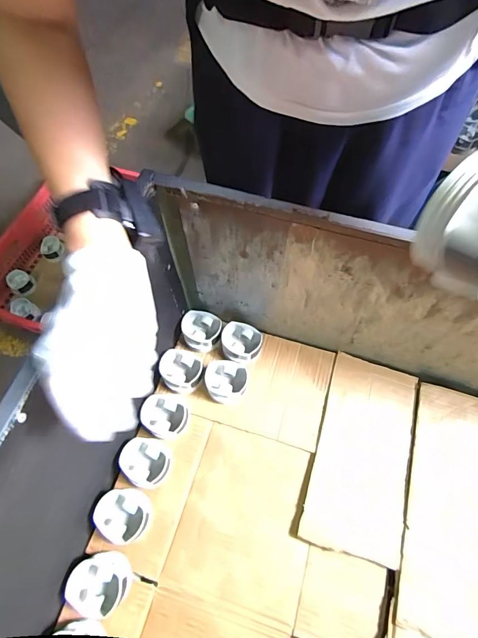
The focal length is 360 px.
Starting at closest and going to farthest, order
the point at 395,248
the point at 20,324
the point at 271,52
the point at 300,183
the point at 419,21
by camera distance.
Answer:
the point at 419,21, the point at 271,52, the point at 395,248, the point at 300,183, the point at 20,324

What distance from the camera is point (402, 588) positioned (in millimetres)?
542

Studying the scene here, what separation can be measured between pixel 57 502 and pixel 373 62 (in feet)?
1.950

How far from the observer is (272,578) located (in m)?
0.553

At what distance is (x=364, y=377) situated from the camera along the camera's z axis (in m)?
0.686

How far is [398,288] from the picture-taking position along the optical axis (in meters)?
0.494

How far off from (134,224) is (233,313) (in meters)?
0.372

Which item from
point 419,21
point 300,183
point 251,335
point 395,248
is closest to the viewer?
point 419,21

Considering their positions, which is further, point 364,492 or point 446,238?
point 364,492

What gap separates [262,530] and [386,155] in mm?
577

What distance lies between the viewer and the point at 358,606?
1.771ft

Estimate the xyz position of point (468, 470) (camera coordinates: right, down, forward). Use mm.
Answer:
(391, 257, 615)

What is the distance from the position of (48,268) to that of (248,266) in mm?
903

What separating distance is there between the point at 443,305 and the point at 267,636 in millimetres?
531

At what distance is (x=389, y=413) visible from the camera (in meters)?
0.656

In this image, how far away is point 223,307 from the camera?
69.9cm

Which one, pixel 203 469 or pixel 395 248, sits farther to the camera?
pixel 203 469

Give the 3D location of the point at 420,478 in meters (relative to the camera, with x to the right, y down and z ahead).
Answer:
(0.305, 0.267, 0.608)

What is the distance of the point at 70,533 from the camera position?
0.518m

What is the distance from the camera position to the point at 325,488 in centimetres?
60.5

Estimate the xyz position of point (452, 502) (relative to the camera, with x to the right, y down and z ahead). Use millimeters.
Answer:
(351, 301, 595)

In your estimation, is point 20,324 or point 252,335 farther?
point 20,324

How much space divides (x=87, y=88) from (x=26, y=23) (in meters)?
0.057
